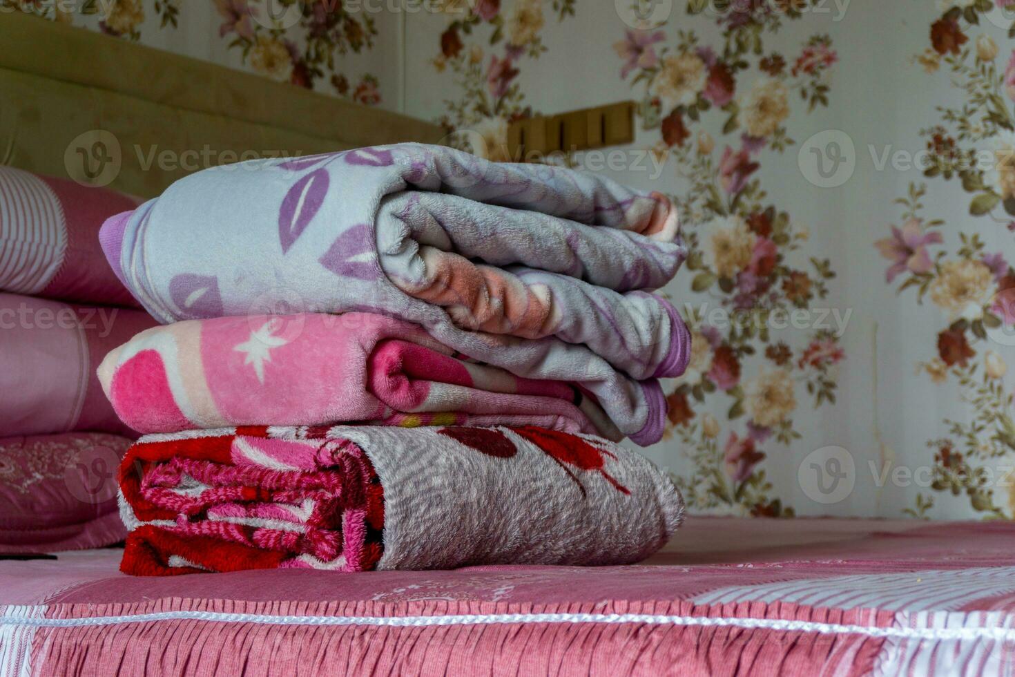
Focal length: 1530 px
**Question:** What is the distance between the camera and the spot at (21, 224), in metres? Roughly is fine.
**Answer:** 1.7 m

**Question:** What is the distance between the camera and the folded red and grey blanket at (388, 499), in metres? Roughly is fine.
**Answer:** 1.1 m

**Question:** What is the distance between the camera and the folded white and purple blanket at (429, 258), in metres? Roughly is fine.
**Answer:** 1.2 m

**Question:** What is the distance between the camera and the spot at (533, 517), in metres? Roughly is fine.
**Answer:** 1.2 m

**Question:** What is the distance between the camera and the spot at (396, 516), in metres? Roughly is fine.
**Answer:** 1.1 m

